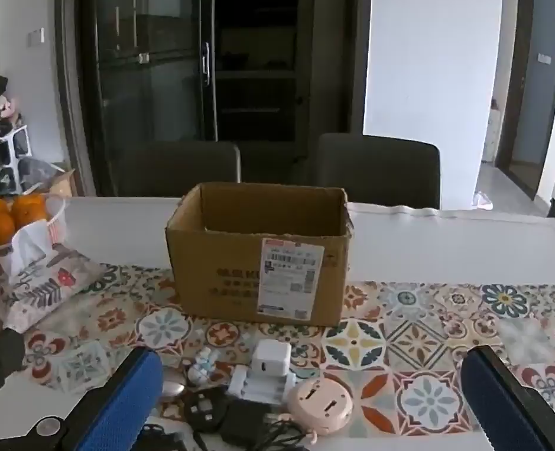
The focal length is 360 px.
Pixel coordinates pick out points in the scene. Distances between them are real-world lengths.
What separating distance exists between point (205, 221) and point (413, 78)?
1278 millimetres

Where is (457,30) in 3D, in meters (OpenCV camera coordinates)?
(0.765, -0.878, 1.299)

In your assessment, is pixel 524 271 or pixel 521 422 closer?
pixel 521 422

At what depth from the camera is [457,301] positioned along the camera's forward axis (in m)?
0.538

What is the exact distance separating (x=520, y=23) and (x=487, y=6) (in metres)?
2.360

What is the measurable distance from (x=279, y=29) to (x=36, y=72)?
1370 millimetres

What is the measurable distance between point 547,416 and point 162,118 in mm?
1960

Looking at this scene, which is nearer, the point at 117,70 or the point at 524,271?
the point at 524,271

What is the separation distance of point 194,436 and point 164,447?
0.138 ft

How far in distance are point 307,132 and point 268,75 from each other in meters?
0.365

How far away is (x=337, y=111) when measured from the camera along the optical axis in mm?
1769

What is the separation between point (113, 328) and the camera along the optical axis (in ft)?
1.648

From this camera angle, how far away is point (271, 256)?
446mm

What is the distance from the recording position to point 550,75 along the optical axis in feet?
9.002

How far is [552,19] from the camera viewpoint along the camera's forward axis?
228.5cm

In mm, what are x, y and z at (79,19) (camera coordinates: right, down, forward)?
(-1095, -1117, 1533)

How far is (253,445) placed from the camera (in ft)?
1.063

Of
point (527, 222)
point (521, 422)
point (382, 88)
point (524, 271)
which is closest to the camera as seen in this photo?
point (521, 422)

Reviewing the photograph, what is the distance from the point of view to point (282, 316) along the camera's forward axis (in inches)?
19.59

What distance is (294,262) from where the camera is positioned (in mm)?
446

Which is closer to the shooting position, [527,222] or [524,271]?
[524,271]

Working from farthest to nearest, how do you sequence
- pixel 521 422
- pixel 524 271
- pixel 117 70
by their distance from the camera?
1. pixel 117 70
2. pixel 524 271
3. pixel 521 422

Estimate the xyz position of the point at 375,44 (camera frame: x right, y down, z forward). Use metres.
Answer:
(0.404, -0.785, 1.393)
